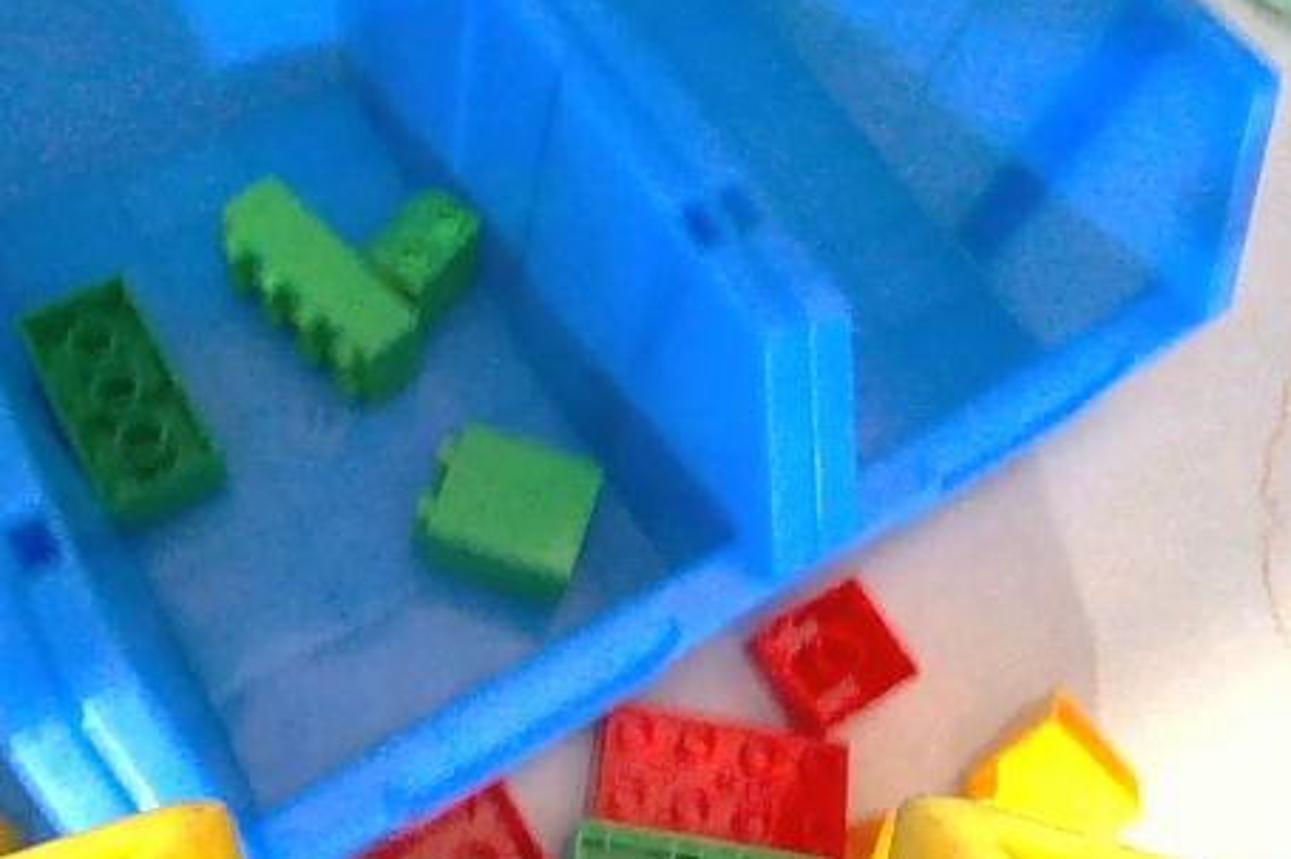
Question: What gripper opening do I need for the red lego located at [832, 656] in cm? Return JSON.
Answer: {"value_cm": 3.5}

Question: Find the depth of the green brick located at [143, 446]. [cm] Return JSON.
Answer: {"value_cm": 29.6}

